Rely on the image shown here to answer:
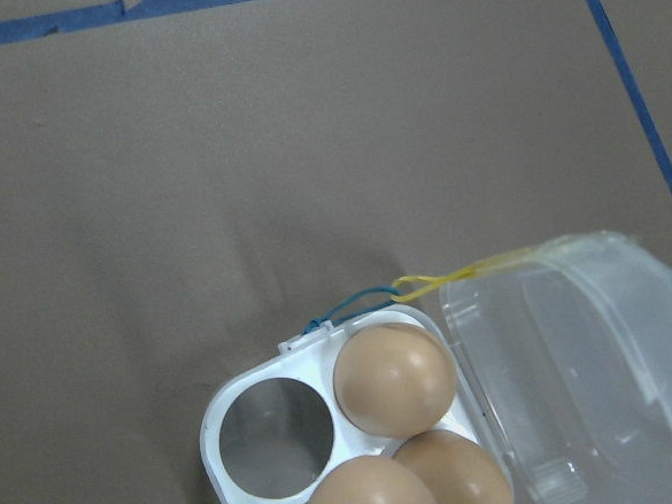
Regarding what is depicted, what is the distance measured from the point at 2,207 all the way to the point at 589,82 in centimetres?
30.1

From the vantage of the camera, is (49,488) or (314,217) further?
(314,217)

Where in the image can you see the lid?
(576, 371)

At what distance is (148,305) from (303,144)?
9.9cm

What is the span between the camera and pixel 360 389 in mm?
190

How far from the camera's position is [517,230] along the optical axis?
0.889 feet

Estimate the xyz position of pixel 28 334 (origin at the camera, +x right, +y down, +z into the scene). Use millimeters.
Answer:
(-115, 31, 198)

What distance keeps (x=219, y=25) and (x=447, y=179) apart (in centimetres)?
12.9

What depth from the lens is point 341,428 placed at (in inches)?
7.87

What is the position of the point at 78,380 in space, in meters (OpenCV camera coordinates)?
(-0.097, 0.049, 0.200)

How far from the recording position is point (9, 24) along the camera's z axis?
0.714 ft

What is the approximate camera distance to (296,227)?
0.777ft

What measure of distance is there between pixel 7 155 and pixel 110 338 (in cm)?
8.2

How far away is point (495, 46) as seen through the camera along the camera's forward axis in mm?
290

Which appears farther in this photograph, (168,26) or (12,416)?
(168,26)

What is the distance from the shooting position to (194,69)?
0.778ft

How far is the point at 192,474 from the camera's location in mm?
205

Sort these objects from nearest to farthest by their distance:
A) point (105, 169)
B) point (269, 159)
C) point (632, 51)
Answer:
1. point (105, 169)
2. point (269, 159)
3. point (632, 51)
